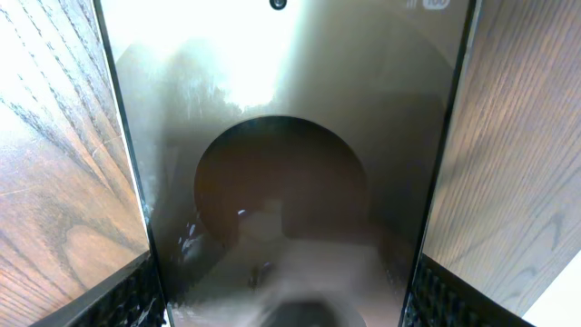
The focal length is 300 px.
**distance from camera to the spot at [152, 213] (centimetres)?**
8.5 centimetres.

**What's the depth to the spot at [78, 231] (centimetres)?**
20.3 centimetres.

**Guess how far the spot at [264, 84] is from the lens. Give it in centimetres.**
7.1 centimetres.

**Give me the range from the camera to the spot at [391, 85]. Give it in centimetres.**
7.0 centimetres.

